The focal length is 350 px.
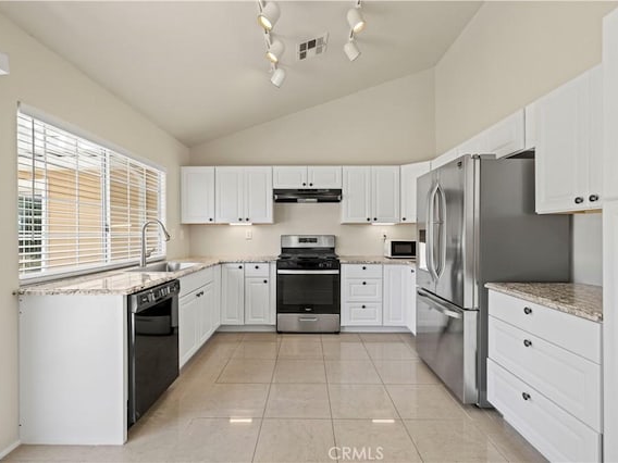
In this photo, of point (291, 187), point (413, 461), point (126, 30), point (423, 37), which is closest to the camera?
point (413, 461)

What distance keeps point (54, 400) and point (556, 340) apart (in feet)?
8.95

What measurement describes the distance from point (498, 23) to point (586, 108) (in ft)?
6.49

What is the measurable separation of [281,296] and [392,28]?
3.11 m

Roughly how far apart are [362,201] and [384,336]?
1700 mm

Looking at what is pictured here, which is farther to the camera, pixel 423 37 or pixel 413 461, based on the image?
pixel 423 37

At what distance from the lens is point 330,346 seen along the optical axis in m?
3.84

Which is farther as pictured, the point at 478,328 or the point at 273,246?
the point at 273,246

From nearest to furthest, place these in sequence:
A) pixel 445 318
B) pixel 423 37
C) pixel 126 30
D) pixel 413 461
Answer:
pixel 413 461
pixel 126 30
pixel 445 318
pixel 423 37

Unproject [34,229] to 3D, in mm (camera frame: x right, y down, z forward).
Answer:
(-1719, -10, 2175)

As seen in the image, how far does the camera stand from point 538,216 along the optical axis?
2382mm

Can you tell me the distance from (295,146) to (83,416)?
3821 mm

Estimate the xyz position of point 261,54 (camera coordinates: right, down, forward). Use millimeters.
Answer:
(-411, -1533, 3035)

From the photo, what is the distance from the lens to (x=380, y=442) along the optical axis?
208cm

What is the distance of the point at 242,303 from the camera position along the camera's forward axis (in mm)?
4313

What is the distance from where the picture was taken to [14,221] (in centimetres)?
198

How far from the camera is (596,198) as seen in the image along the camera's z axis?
5.90 ft

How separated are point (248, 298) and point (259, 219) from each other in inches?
40.6

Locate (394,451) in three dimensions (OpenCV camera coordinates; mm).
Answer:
(485, 1253, 1997)

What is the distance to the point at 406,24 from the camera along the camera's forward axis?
11.1ft

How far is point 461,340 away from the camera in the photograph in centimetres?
250

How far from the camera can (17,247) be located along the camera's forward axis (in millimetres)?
2001

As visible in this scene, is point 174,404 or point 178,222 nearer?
point 174,404
